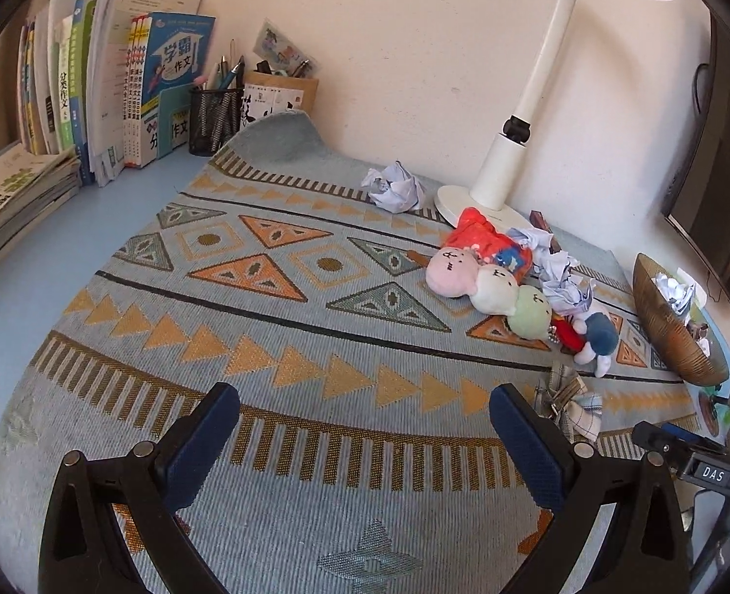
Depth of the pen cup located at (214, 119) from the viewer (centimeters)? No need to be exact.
32cm
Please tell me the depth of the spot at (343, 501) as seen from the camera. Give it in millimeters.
109mm
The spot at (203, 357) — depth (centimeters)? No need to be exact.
14cm
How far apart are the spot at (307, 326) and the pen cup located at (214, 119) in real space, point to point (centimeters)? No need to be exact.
34cm
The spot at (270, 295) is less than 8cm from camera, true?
no
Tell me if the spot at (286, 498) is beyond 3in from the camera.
yes
